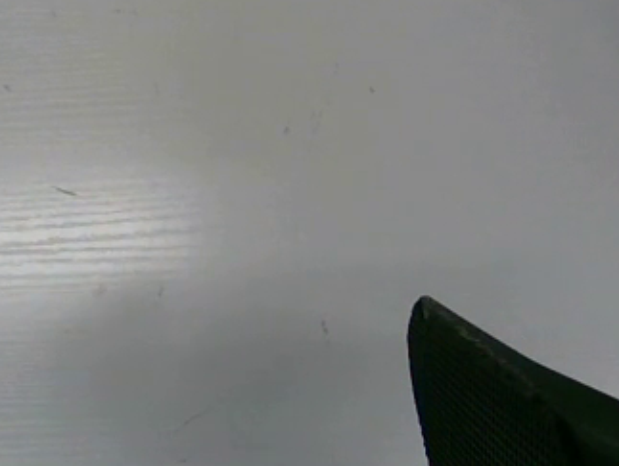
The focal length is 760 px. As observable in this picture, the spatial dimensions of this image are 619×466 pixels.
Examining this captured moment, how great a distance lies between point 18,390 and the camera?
347mm

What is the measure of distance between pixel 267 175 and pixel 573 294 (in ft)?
0.578

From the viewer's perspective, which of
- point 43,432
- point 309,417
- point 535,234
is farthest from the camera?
point 535,234

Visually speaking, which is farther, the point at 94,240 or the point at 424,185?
the point at 424,185

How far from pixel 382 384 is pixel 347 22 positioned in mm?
189

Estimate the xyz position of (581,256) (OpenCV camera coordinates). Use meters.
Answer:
(0.144, 0.012, 0.423)

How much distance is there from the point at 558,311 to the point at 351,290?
4.48 inches

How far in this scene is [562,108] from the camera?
0.426 metres

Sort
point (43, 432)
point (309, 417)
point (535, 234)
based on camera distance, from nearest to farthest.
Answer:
point (43, 432) < point (309, 417) < point (535, 234)

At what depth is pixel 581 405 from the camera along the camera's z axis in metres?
0.096

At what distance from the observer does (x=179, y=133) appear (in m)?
0.375

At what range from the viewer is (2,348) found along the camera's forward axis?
13.66 inches

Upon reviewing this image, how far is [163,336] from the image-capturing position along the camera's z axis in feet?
1.202

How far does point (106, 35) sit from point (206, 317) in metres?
0.150

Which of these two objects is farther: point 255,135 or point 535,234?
point 535,234

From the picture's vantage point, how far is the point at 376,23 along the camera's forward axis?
40.4 cm

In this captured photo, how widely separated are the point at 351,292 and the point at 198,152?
0.106m

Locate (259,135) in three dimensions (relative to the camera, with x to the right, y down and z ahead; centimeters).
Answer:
(-2.6, -5.0, 38.5)

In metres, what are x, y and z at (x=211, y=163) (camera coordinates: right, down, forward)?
(-0.050, -0.035, 0.378)

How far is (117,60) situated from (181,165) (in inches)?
2.45

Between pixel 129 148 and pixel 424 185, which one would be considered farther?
pixel 424 185

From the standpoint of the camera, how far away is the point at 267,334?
379mm

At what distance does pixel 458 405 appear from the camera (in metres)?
0.119
